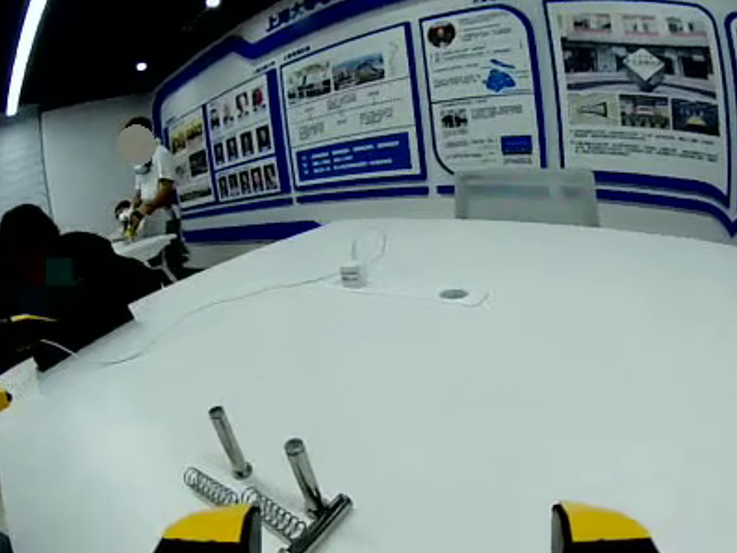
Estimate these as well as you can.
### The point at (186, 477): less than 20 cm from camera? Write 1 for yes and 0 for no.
0

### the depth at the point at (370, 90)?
241.5 cm.

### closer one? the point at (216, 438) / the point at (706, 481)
The point at (706, 481).

